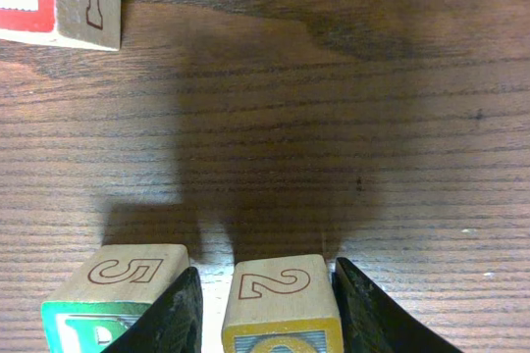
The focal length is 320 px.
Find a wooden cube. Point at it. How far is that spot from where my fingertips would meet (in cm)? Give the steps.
Where the fingertips would meet: pixel (258, 291), depth ≈ 9.5 cm
Wooden cube: pixel (283, 309), depth ≈ 7.7 cm
Ahead = object depth − fingertip depth = 7.7 − 9.5 = -1.8 cm
Right of the fingertips ≈ 0.6 cm
Down from the fingertips ≈ -0.2 cm
Straight-line distance = √(ahead² + right² + down²) = √((-1.8)² + 0.6² + (-0.2)²) = 1.9 cm
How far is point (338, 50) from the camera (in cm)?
8.8
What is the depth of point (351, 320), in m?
0.08
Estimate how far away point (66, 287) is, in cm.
8.3
